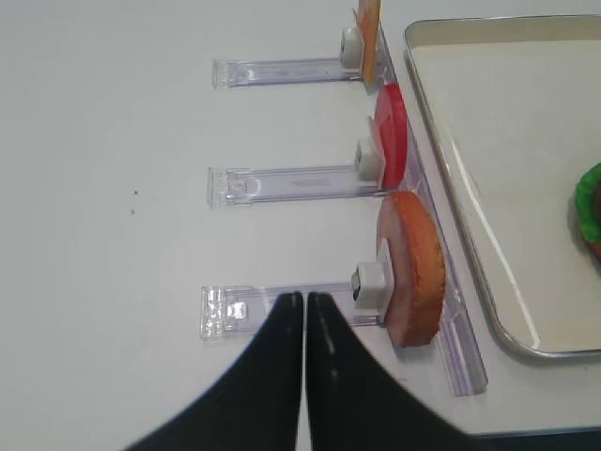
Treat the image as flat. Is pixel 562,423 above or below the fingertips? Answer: below
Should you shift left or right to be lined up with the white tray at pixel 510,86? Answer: right
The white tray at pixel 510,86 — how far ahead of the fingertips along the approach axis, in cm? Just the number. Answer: 36.2
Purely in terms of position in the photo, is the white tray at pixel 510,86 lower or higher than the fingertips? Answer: higher
